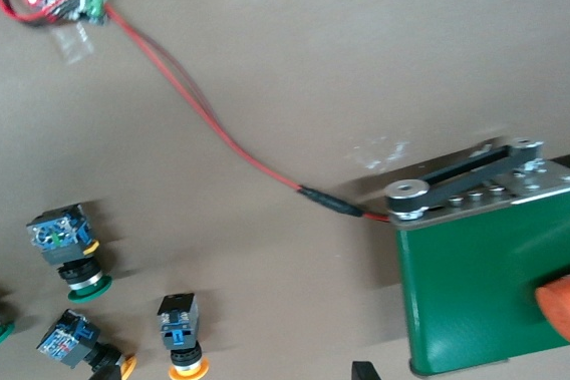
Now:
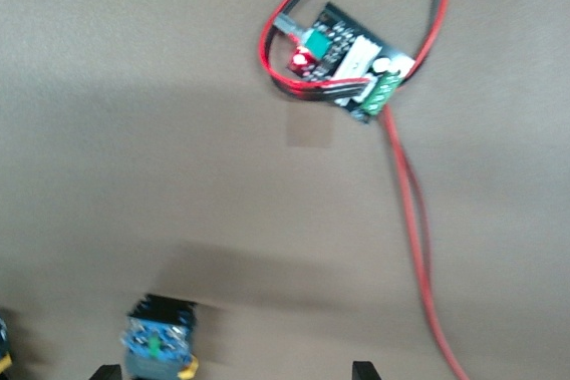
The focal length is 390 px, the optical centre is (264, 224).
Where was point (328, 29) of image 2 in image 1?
out of view
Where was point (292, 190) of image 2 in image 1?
[87, 94]
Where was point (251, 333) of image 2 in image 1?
[124, 208]
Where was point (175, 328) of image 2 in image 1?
[61, 220]
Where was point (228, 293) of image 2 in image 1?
[93, 186]
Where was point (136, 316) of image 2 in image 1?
[33, 223]
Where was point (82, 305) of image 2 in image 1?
[9, 239]
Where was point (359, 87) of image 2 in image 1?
[74, 0]
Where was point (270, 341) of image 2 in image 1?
[140, 208]
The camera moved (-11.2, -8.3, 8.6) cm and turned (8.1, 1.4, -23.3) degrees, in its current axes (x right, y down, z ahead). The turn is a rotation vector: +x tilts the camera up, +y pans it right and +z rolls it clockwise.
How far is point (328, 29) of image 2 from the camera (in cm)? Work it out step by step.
Match in image 1: out of view, so can't triangulate
Estimated depth: about 17.7 cm
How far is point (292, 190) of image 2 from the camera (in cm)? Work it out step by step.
Match in image 1: (87, 94)
Lens distortion: small
With the camera's turn undone = (87, 94) rotated by (-8.1, -1.4, 23.3) degrees = (137, 92)
Parallax in x = 137 - 292 = -155 px
Pixels from centre = 137 - 264 = -127 px
Depth = (focal length * move right - pixels from centre * move ahead) / parallax = (390 * (-11.2) - (-127) * 8.6) / (-155) = (-4368 - (-1092.2)) / (-155) = -3275.8 / (-155) = 21.1 cm
